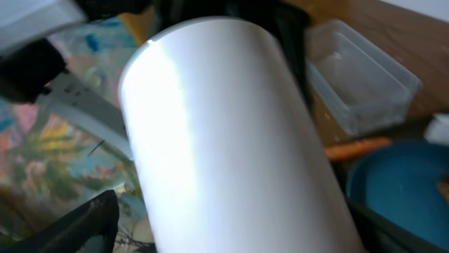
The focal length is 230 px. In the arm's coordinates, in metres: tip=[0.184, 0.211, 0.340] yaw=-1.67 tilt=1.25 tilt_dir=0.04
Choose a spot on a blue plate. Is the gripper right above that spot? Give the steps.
Blue plate: pixel (395, 176)
Where the gripper would land: (221, 208)
Error right in the image ≈ 0.176 m
Error up in the image ≈ 0.170 m
Image right, in the arm's axes = (cos(yaw), sin(yaw)) = (cos(-1.67), sin(-1.67)) = (-0.099, -0.995)
Image up, in the arm's axes = (-sin(yaw), cos(yaw)) = (0.995, -0.099)
Move = error right * image right + error up * image up = 0.176 * (-0.099, -0.995) + 0.170 * (0.995, -0.099) = (0.152, -0.192) m
Target = tip + move = (0.184, 0.211) + (0.152, -0.192) = (0.336, 0.019) m
Distance to move = sqrt(0.152^2 + (-0.192)^2) = 0.245 m
Lined up (within 0.02 m)? 0.245 >= 0.02, so no
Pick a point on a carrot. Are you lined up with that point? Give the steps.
Carrot: pixel (346, 151)
Where the gripper would land: (221, 208)
Error right in the image ≈ 0.121 m
Error up in the image ≈ 0.231 m
Image right, in the arm's axes = (cos(yaw), sin(yaw)) = (cos(-1.67), sin(-1.67)) = (-0.099, -0.995)
Image up, in the arm's axes = (-sin(yaw), cos(yaw)) = (0.995, -0.099)
Move = error right * image right + error up * image up = 0.121 * (-0.099, -0.995) + 0.231 * (0.995, -0.099) = (0.218, -0.143) m
Target = tip + move = (0.184, 0.211) + (0.218, -0.143) = (0.402, 0.068) m
Distance to move = sqrt(0.218^2 + (-0.143)^2) = 0.261 m
Lined up (within 0.02 m)? 0.261 >= 0.02, so no
